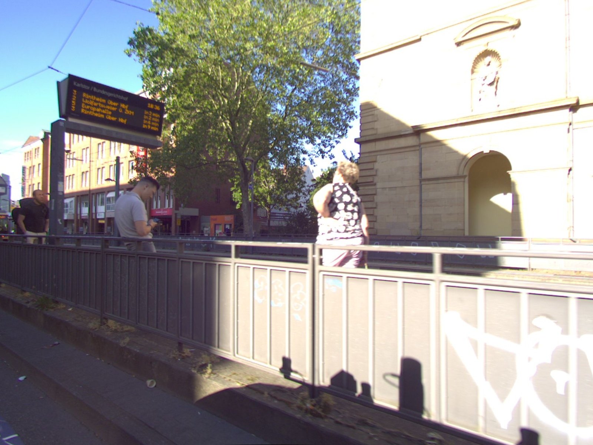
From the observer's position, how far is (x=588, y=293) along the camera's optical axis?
27.3 feet

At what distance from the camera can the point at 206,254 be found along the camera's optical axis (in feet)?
62.0

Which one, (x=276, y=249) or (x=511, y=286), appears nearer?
(x=511, y=286)

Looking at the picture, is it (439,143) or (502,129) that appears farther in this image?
(439,143)

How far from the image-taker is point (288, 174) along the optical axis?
26864 millimetres

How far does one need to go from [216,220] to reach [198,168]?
10490 millimetres

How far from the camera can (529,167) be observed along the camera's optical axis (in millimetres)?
15692

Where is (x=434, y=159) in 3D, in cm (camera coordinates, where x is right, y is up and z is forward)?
(650, 290, 1794)

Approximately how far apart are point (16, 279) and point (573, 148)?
59.9ft

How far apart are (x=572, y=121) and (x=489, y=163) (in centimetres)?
489

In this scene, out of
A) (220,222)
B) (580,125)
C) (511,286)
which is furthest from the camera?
(220,222)

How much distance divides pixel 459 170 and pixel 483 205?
3.78 m

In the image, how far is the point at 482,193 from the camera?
65.3ft

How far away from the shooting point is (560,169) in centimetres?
1501

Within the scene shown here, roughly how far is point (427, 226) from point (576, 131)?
6.61 metres

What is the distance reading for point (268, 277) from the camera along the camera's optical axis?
438 inches

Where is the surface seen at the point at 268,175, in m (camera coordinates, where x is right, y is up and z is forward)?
(-2.67, 4.27, 34.56)

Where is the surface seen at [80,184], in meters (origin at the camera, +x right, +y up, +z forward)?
(-30.85, 5.24, 51.00)

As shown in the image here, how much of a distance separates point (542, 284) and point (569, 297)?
591 millimetres

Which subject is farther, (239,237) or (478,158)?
(478,158)

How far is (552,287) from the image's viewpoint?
866 cm

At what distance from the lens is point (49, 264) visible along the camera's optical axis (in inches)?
192

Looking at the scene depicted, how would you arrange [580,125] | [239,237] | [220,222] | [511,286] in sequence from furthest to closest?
1. [220,222]
2. [580,125]
3. [511,286]
4. [239,237]
